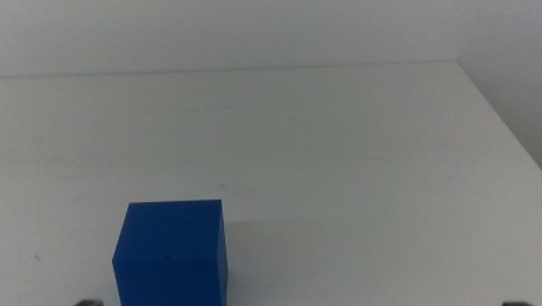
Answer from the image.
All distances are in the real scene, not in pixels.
distance from point (297, 39) to point (501, 74): 214 mm
depth separation point (412, 162) to point (297, 39): 159 mm
camera range to point (67, 28): 611 mm
farther object (point (501, 74) | point (144, 172)): Point (501, 74)
camera-nearest of point (32, 108) and point (321, 209): Point (321, 209)
